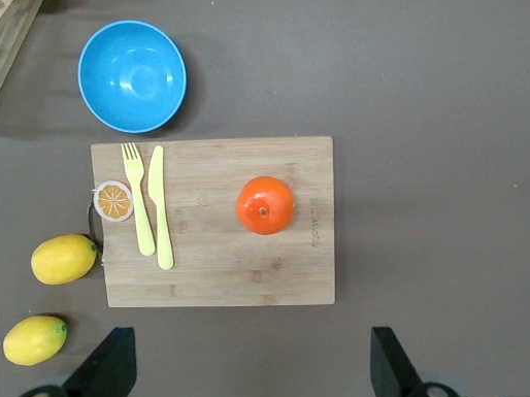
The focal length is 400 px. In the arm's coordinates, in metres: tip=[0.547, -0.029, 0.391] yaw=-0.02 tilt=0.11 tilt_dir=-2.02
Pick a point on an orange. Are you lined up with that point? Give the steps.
Orange: pixel (266, 201)
Where the gripper would land: (285, 178)
Offset right in the picture ≈ -0.021 m
Offset up in the picture ≈ -0.018 m
Picture right, in the arm's axes = (cos(yaw), sin(yaw)) = (cos(-0.02), sin(-0.02)) = (1.000, -0.020)
Picture up, in the arm's axes = (-sin(yaw), cos(yaw)) = (0.020, 1.000)
Move = offset right * picture right + offset up * picture up = -0.021 * (1.000, -0.020) + (-0.018) * (0.020, 1.000) = (-0.021, -0.018) m
New position = tip + move = (0.547, -0.029) + (-0.021, -0.018) = (0.526, -0.047) m
Distance to move = sqrt((-0.021)^2 + (-0.018)^2) = 0.028 m
Lined up (within 0.02 m)? 0.028 >= 0.02, so no
